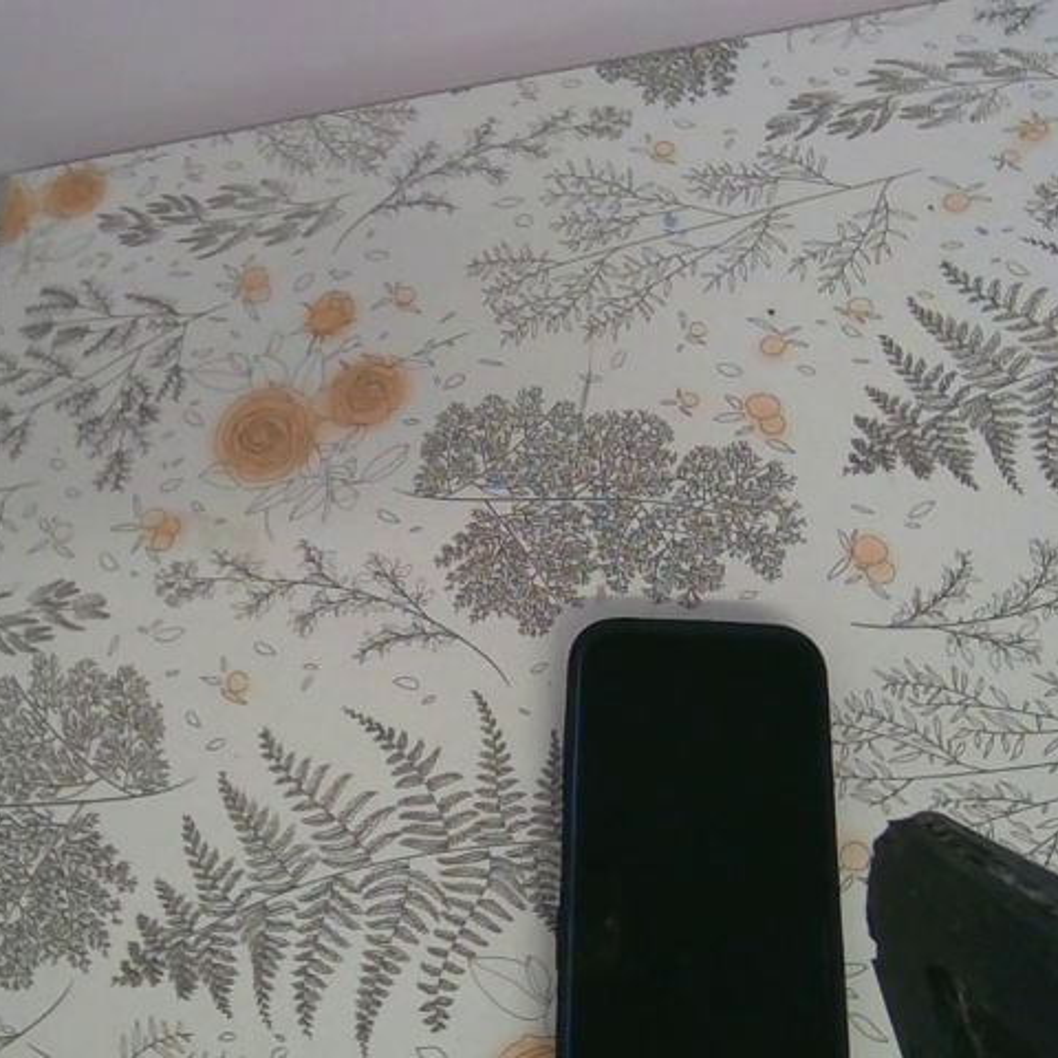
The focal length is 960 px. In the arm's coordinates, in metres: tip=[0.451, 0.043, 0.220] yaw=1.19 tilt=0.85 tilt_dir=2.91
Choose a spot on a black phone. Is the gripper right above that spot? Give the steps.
Black phone: at (699, 871)
Going straight down, the gripper lands at: (530, 909)
Offset right in the picture ≈ 0.049 m
Offset up in the picture ≈ 0.009 m
Picture right, in the arm's axes = (cos(yaw), sin(yaw)) = (cos(1.19), sin(1.19)) = (0.372, 0.928)
Picture up, in the arm's axes = (-sin(yaw), cos(yaw)) = (-0.928, 0.372)
Move = offset right × picture right + offset up × picture up = 0.049 × (0.372, 0.928) + 0.009 × (-0.928, 0.372) = (0.010, 0.049) m
Target = tip + move = (0.451, 0.043) + (0.010, 0.049) = (0.461, 0.092) m
Distance to move = √(0.010² + 0.049²) = 0.050 m
Lined up (within 0.02 m)? 0.050 ≥ 0.02, so no
